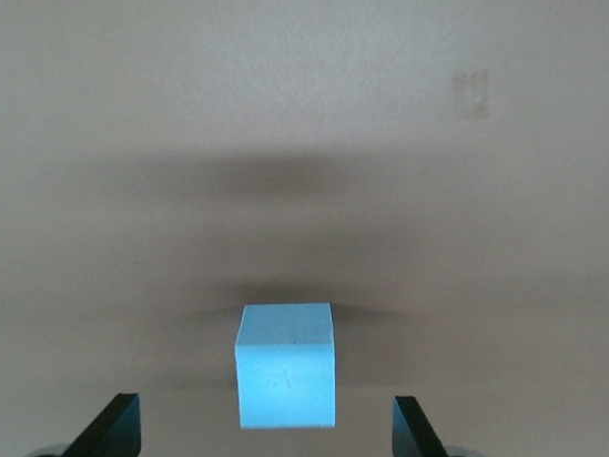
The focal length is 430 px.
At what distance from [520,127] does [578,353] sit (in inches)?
6.94

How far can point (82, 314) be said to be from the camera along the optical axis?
307mm

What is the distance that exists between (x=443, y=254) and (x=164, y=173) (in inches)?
7.66

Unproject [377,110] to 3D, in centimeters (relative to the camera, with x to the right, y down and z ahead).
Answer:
(4.5, -7.3, 27.1)

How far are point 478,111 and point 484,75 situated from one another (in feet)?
0.068

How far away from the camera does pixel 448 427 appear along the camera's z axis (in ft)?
1.103

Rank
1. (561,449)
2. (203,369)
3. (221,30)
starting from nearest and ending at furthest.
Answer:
(221,30)
(203,369)
(561,449)

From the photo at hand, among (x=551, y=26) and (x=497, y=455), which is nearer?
(x=551, y=26)

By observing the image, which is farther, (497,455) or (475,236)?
(497,455)

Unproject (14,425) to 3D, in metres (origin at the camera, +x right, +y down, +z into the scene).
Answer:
(-0.233, 0.159, 0.333)

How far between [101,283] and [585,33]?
349mm

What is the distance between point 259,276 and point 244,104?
0.378 feet

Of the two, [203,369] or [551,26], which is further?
[203,369]

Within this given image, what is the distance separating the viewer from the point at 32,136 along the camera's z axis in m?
0.272

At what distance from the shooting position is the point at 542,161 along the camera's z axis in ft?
0.918

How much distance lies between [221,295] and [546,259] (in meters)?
0.228

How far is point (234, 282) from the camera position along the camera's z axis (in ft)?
0.989

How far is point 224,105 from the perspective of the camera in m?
0.269

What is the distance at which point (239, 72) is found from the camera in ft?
0.866

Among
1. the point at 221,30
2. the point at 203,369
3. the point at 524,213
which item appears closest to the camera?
the point at 221,30

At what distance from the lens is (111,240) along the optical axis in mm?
292

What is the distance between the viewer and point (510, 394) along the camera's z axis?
0.328m

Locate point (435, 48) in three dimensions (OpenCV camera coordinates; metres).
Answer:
(0.078, -0.108, 0.261)
